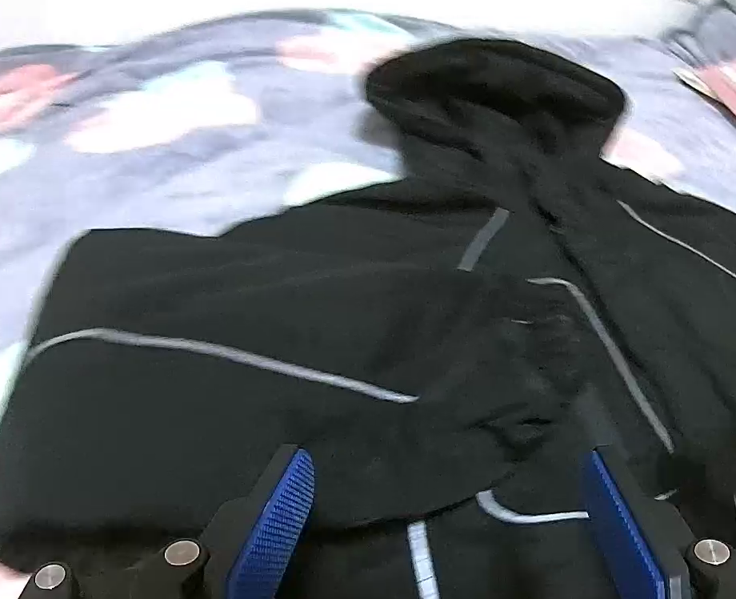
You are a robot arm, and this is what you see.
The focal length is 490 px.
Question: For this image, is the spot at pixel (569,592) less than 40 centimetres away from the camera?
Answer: yes

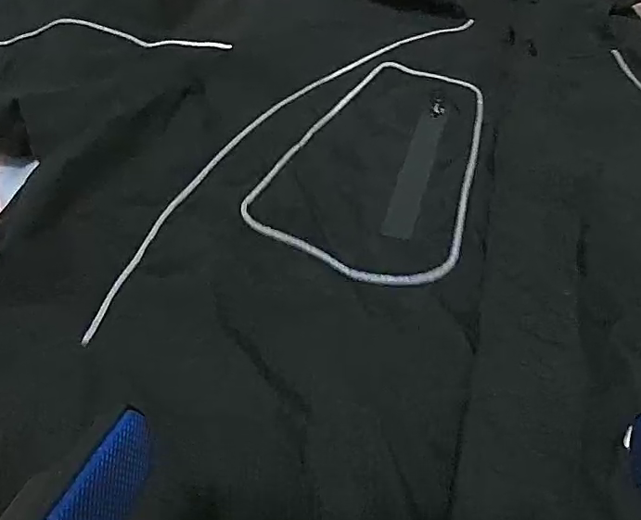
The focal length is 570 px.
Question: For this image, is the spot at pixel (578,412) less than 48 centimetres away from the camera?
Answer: yes

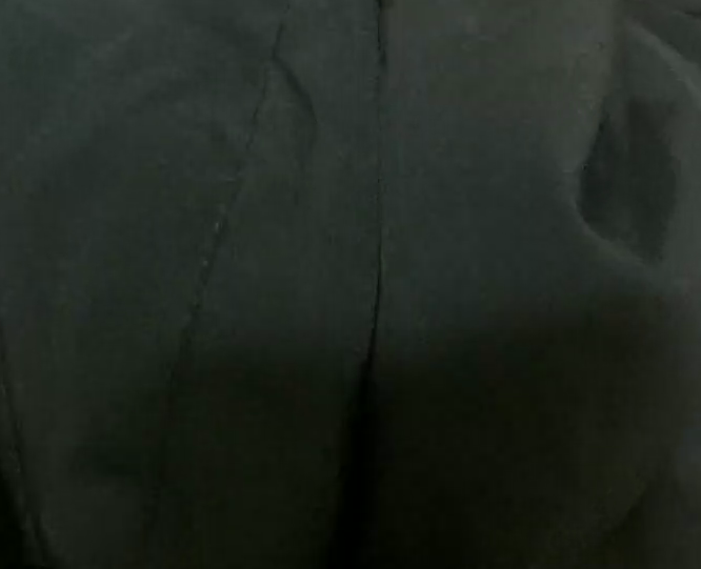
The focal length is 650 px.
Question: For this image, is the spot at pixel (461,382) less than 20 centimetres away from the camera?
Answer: yes

